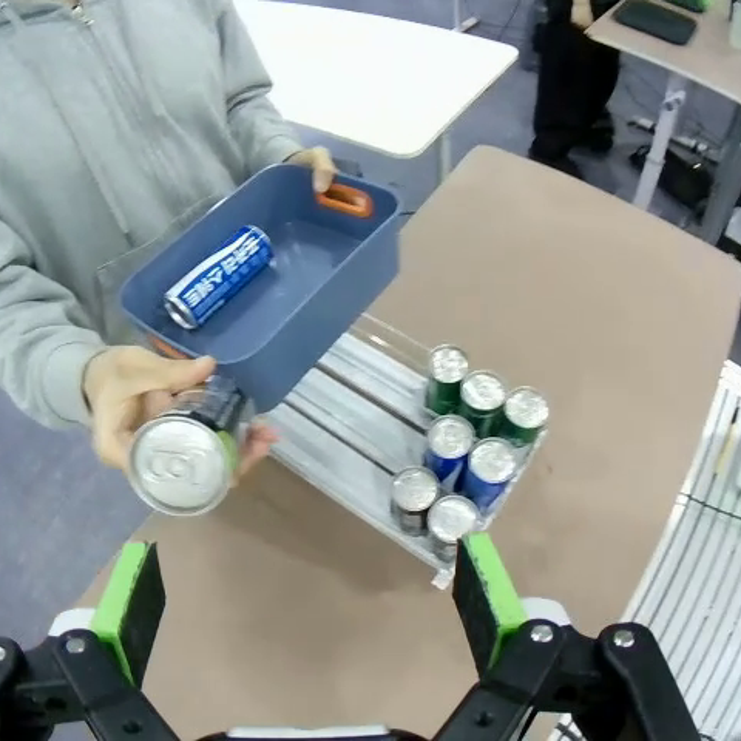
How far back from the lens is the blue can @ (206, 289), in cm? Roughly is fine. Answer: 59 cm
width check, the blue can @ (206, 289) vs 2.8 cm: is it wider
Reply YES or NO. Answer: YES
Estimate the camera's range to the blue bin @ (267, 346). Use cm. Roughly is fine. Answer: 47 cm
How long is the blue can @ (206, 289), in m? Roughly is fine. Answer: 0.14 m
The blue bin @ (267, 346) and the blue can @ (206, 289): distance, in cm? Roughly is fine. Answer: 16 cm
